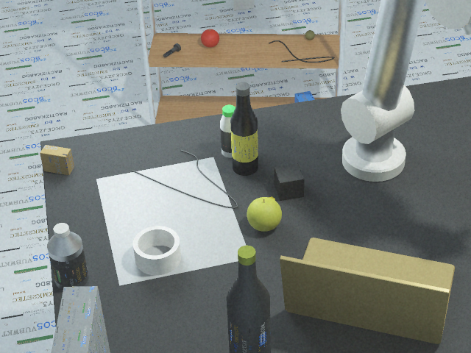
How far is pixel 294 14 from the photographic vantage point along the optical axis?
4.386 meters

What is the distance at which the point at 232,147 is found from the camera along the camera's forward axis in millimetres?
2144

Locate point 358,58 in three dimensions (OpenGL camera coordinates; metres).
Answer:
(0.530, 0.511, -4.101)

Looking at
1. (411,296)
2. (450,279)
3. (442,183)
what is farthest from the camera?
(442,183)

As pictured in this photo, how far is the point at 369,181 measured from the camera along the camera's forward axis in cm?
214.5

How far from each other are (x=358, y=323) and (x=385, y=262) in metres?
0.177

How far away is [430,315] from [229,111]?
2.277 ft

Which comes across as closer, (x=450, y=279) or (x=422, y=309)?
(x=422, y=309)

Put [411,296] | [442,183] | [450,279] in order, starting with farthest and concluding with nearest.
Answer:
1. [442,183]
2. [450,279]
3. [411,296]

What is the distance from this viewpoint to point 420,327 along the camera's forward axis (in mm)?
1759

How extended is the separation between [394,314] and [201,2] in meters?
2.982

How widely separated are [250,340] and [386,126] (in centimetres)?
62.8

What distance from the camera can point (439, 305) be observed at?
66.06 inches

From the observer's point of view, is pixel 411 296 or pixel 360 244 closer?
pixel 411 296

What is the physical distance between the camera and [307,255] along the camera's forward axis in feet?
6.432

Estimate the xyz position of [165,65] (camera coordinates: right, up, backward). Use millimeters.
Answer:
(-264, 416, -3563)

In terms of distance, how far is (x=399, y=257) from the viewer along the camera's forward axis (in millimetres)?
1949

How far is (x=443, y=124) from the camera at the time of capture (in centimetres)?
229.1

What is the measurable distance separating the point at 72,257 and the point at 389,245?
2.155ft

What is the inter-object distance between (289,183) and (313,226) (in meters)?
0.112

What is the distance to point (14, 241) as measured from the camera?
10.901 feet

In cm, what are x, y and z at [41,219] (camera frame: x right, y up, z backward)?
(-69.5, -15.4, -340.3)
